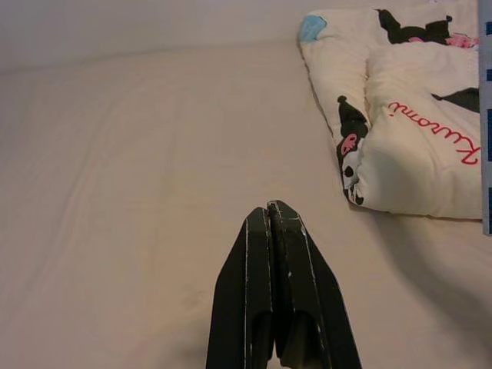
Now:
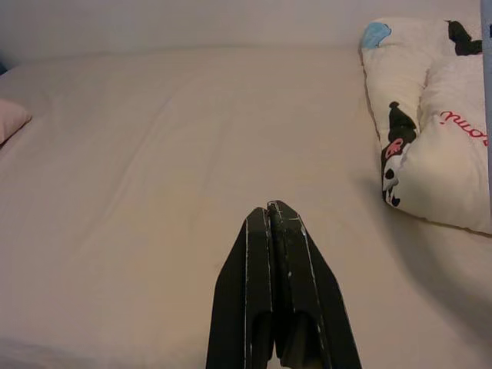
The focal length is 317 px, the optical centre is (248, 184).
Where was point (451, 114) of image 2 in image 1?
[398, 105]
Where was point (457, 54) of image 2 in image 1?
[391, 42]
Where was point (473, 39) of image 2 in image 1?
[402, 26]
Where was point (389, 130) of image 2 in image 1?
[340, 125]
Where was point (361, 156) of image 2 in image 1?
[318, 155]
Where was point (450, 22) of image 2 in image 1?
[379, 11]
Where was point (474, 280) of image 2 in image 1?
[442, 266]
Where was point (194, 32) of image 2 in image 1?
[123, 39]
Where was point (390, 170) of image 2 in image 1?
[348, 167]
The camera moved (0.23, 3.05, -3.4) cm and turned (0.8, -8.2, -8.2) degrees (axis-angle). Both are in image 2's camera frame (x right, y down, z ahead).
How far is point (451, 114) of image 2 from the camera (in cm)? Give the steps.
Same point in image 1: (398, 105)
Lens distortion: small
Corrected for the turn = (398, 105) rotated by (-0.8, 8.2, 8.2) degrees = (468, 130)
Shift in x = 468 - 451 = 17 px
Pixels from centre = 468 - 248 = 220 px
Depth = (focal length * move right - pixels from centre * move ahead) / shift = (317 * 0.23 - 220 * (-3.4)) / 17 = (72.91 - (-748)) / 17 = 820.91 / 17 = 48.3 cm
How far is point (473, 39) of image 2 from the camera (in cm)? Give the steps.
Same point in image 1: (402, 26)
Lens distortion: small
Corrected for the turn = (402, 26) rotated by (-0.8, 8.2, 8.2) degrees = (485, 46)
Shift in x = 485 - 473 = 12 px
Pixels from centre = 485 - 248 = 237 px
Depth = (focal length * move right - pixels from centre * move ahead) / shift = (317 * 0.23 - 237 * (-3.4)) / 12 = (72.91 - (-805.8)) / 12 = 878.71 / 12 = 73.2 cm
